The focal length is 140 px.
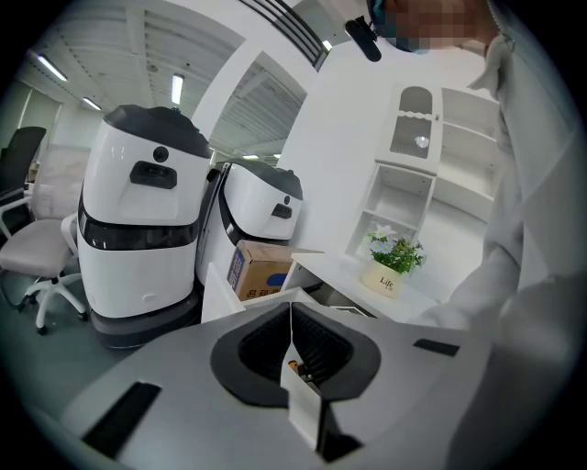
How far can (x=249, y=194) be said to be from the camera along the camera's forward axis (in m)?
0.67

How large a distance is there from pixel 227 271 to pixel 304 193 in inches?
33.65

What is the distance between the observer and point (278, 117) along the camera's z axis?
2.28 metres

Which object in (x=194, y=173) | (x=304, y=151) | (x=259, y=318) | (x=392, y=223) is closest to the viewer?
(x=259, y=318)

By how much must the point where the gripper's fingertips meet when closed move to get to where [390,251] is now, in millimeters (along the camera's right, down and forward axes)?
(246, -11, 199)

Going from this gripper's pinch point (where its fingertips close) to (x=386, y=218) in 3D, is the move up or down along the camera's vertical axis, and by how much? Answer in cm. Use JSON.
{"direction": "up", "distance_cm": 13.0}

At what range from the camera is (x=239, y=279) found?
48.6 cm

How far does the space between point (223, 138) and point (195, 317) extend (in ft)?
18.17

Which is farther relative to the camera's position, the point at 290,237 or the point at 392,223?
the point at 290,237

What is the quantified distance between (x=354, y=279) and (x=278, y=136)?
12.517 ft

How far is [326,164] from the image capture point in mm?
1031

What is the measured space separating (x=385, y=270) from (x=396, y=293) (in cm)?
8.4

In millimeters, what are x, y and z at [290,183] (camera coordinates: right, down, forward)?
(-4, -307, 780)

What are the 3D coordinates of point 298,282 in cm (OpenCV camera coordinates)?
(2.7, 16.7, 47.6)

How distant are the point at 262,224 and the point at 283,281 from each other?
12.76 inches

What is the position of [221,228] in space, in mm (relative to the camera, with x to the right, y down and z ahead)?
(-372, -39, 695)

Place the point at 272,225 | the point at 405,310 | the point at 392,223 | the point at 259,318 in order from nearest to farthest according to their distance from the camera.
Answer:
the point at 259,318 < the point at 405,310 < the point at 392,223 < the point at 272,225

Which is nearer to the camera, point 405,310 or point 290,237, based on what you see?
point 405,310

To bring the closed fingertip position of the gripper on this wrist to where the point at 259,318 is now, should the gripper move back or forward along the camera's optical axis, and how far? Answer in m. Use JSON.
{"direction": "back", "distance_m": 0.030}

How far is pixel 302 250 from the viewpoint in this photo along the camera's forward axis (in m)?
0.74

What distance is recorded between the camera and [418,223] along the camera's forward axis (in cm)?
60.0

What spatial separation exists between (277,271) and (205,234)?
1.775 feet

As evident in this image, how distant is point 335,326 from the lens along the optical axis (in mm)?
69

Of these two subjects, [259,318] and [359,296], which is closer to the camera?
[259,318]

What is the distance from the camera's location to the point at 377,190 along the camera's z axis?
2.170 feet

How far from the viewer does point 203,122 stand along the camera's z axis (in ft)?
2.68

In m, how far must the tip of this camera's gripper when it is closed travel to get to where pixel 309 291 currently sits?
0.50
